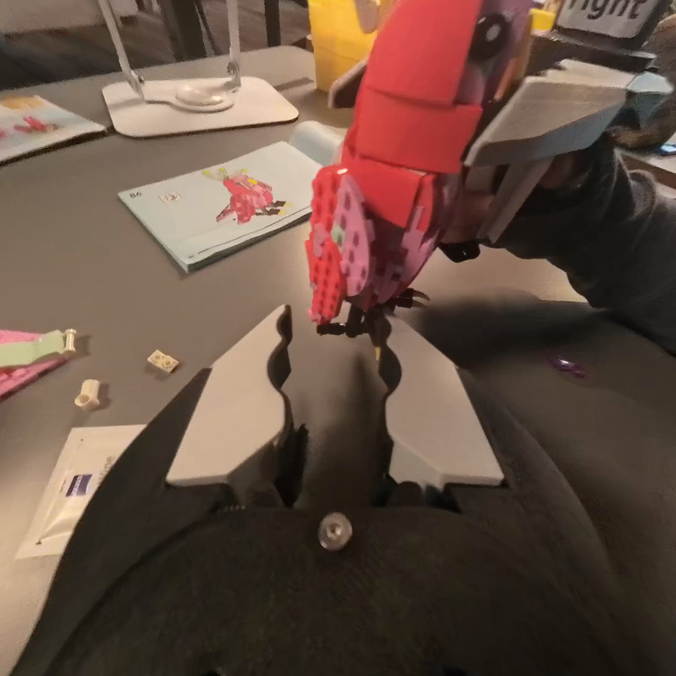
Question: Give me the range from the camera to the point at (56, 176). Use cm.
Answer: Around 26.9 centimetres.

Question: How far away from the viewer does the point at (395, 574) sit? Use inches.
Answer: Its depth is about 1.8 inches.

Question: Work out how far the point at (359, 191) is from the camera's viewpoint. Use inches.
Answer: 3.5 inches from the camera.

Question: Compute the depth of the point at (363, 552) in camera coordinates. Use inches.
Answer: I'd estimate 1.9 inches.

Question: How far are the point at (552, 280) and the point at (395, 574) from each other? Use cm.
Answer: approx 29.7 centimetres

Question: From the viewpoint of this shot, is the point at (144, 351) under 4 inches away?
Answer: No

